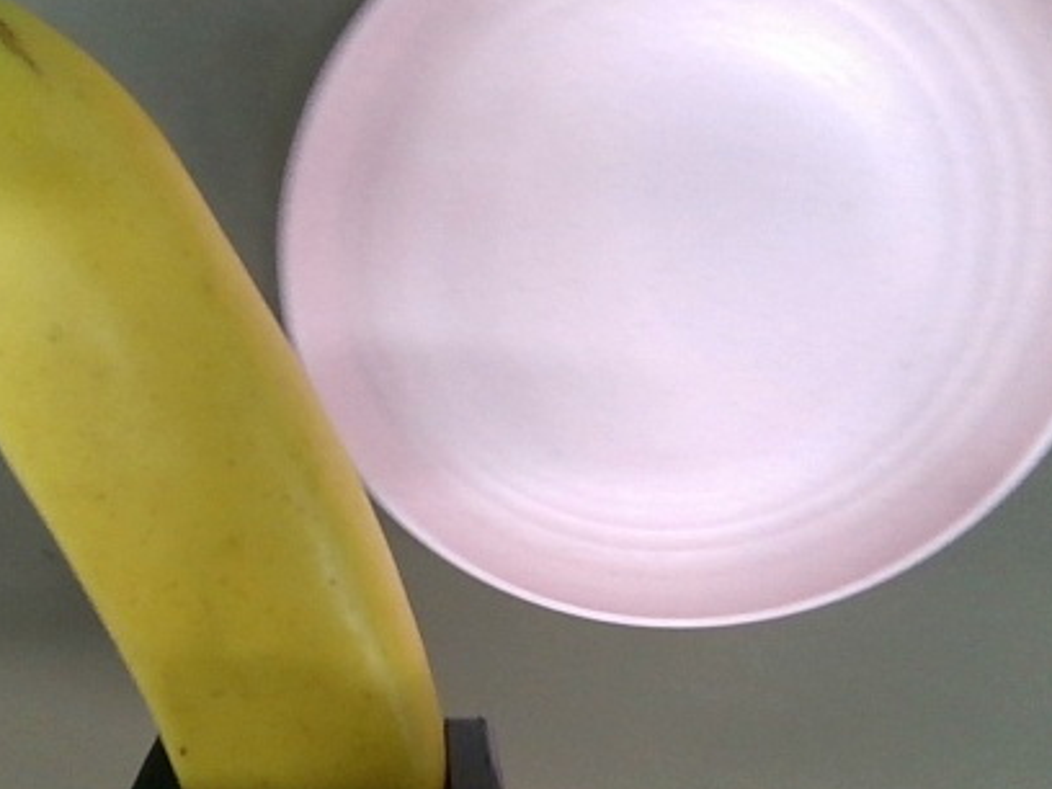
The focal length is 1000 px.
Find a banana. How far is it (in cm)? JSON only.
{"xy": [109, 339], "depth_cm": 10.6}
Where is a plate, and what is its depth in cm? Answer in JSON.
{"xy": [710, 223], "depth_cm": 24.5}
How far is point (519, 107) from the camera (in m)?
0.241
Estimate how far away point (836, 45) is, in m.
0.224
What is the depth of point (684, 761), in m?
0.323
